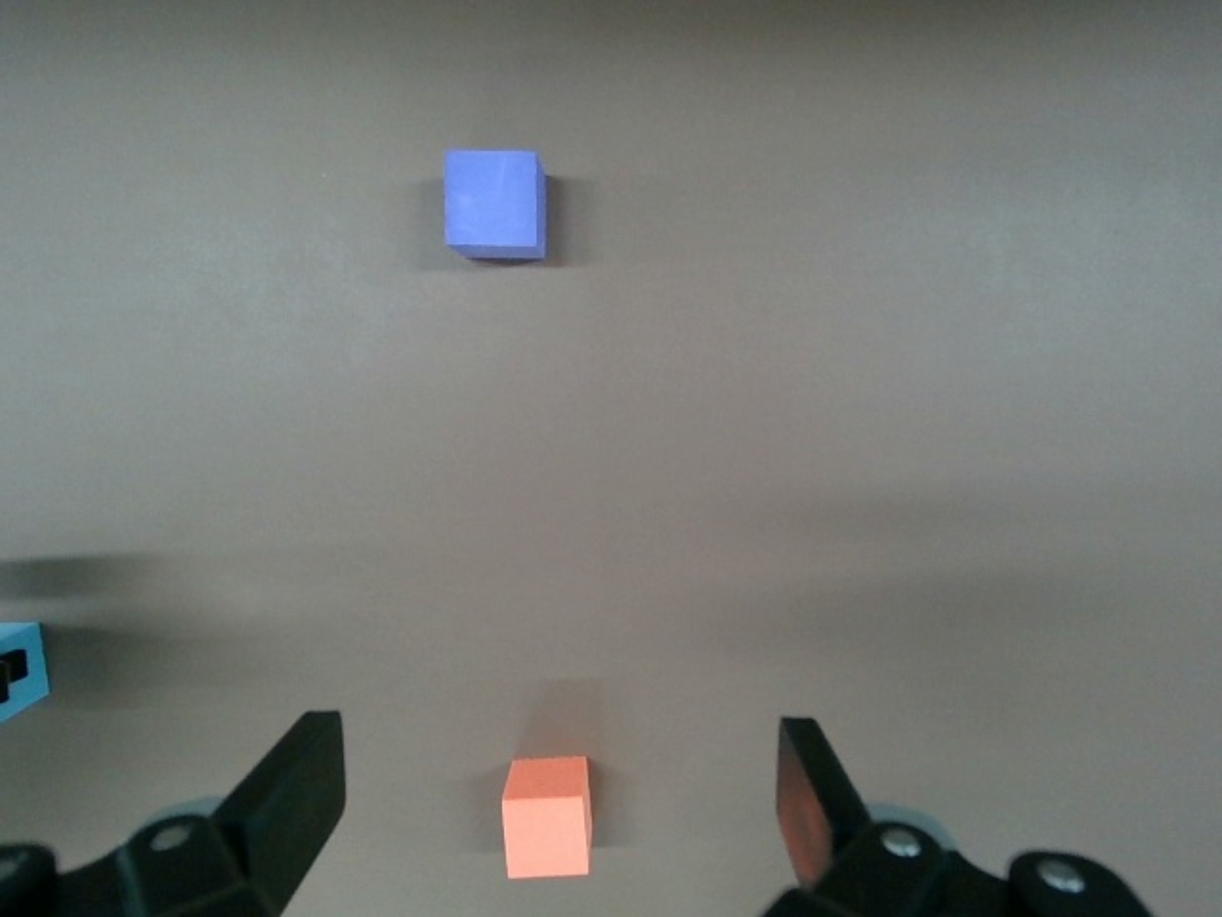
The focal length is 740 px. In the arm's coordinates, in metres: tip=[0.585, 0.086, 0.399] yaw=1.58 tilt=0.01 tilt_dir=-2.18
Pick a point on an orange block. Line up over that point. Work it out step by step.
Orange block: pixel (545, 816)
Spot straight below the gripper: (601, 482)
Offset right in the image ≈ -0.044 m
Offset up in the image ≈ -0.241 m
Image right, in the arm's axes = (cos(yaw), sin(yaw)) = (cos(1.58), sin(1.58)) = (-0.009, 1.000)
Image up, in the arm's axes = (-sin(yaw), cos(yaw)) = (-1.000, -0.009)
Move = offset right × image right + offset up × image up = -0.044 × (-0.009, 1.000) + (-0.241) × (-1.000, -0.009) = (0.241, -0.042) m
Target = tip + move = (0.585, 0.086) + (0.241, -0.042) = (0.826, 0.044) m
Length of the move = √(0.241² + (-0.042)²) = 0.245 m
Lined up before moving (within 0.02 m)? 0.245 ≥ 0.02, so no
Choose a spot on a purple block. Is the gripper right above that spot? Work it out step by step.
Purple block: pixel (497, 203)
Spot straight below the gripper: (601, 482)
Offset right in the image ≈ -0.062 m
Offset up in the image ≈ 0.192 m
Image right, in the arm's axes = (cos(yaw), sin(yaw)) = (cos(1.58), sin(1.58)) = (-0.009, 1.000)
Image up, in the arm's axes = (-sin(yaw), cos(yaw)) = (-1.000, -0.009)
Move = offset right × image right + offset up × image up = -0.062 × (-0.009, 1.000) + 0.192 × (-1.000, -0.009) = (-0.191, -0.064) m
Target = tip + move = (0.585, 0.086) + (-0.191, -0.064) = (0.394, 0.022) m
Length of the move = √((-0.191)² + (-0.064)²) = 0.201 m
Lined up (within 0.02 m)? 0.201 ≥ 0.02, so no
